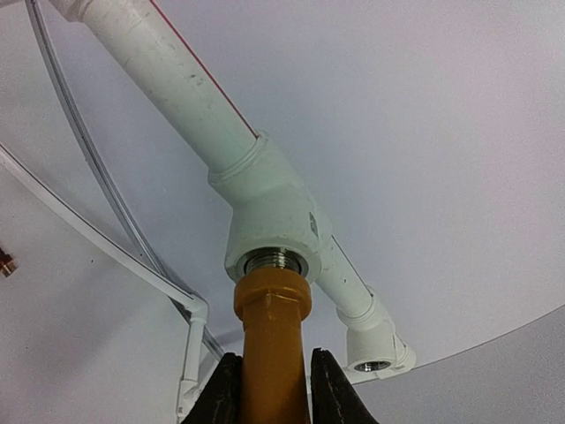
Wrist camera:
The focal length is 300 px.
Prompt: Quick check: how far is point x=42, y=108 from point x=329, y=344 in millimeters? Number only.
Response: 710

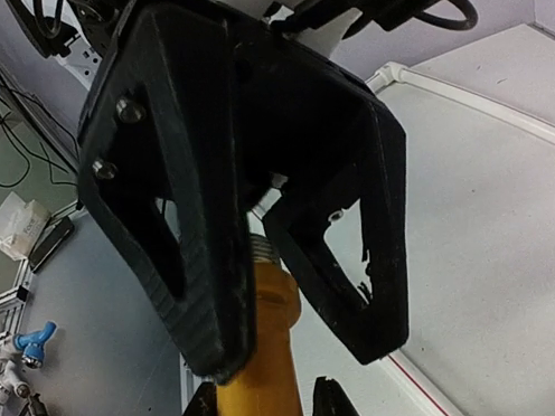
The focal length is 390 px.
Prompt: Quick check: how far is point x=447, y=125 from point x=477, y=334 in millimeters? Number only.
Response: 341

